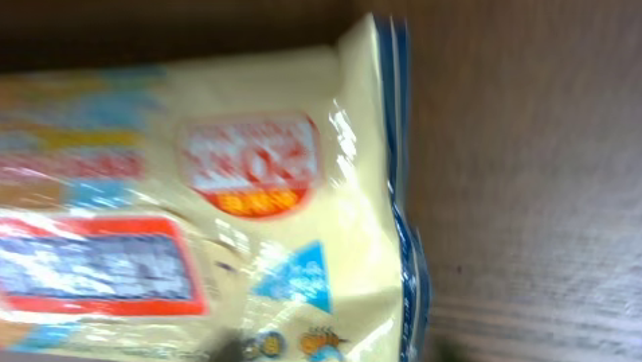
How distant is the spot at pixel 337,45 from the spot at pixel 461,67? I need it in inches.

Around 1.5 in.

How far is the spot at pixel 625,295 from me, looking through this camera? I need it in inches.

Around 5.7 in.

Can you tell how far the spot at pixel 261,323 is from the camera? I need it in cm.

Around 14.2 cm.

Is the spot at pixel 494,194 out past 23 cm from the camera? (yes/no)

No.

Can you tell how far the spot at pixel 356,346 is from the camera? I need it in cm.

Around 13.8 cm.

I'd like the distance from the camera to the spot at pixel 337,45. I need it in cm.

Around 13.3 cm.

